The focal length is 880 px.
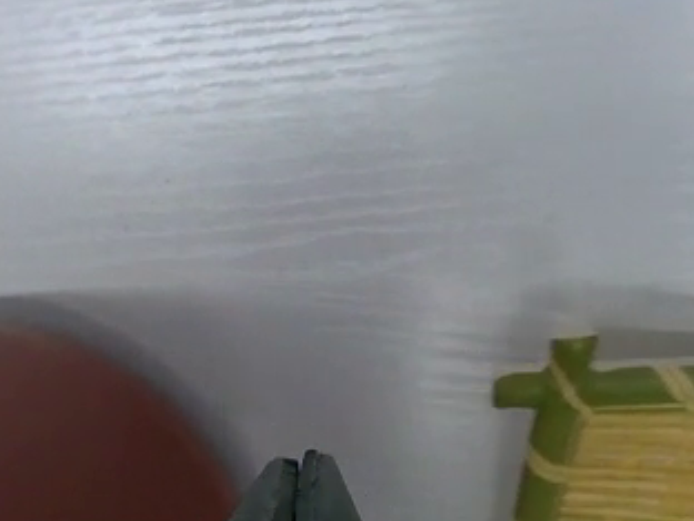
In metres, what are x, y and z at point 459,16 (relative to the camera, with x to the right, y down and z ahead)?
(0.022, -0.047, 0.179)

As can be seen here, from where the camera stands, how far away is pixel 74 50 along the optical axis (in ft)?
0.675

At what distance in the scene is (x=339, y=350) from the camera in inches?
8.19

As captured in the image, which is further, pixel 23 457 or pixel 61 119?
pixel 61 119

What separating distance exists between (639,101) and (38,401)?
0.455 ft

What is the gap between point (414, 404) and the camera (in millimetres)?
206

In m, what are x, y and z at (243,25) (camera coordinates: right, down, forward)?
(-0.022, -0.049, 0.192)

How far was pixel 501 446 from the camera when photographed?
202mm

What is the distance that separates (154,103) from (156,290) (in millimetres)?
45

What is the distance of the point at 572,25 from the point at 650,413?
0.251 ft

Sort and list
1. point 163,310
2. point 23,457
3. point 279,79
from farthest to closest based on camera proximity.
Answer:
point 163,310
point 279,79
point 23,457

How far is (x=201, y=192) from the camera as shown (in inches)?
8.14

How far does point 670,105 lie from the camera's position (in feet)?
0.563

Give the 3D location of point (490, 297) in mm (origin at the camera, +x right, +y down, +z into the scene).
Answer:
(31, 8, 193)

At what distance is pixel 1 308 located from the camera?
235 millimetres

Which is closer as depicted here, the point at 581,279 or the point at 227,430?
the point at 581,279

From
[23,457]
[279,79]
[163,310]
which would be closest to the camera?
[23,457]

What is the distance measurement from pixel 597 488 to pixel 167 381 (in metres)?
0.109

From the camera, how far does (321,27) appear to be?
0.615 feet

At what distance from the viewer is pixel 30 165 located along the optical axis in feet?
0.717

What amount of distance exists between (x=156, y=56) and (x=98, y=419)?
8.2 cm

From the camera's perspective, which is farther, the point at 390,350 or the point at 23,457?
the point at 390,350

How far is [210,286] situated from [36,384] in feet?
0.152
